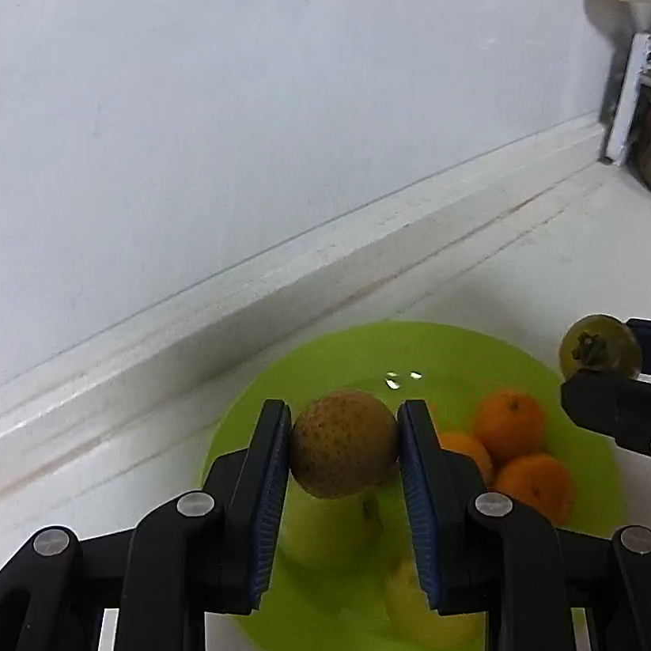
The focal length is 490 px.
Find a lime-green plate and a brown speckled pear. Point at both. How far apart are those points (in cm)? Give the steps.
Lime-green plate: at (596, 472), depth ≈ 22.8 cm
Brown speckled pear: at (342, 443), depth ≈ 10.8 cm
Difference across the image ≈ 15.3 cm
Depth difference = 22.8 - 10.8 = 12.0 cm
Straight-line distance = √(difference across the image² + depth difference²) = √(15.3² + 12.0²) = 19.4 cm
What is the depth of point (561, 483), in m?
0.205
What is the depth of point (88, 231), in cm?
21.3
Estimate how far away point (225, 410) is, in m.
0.287
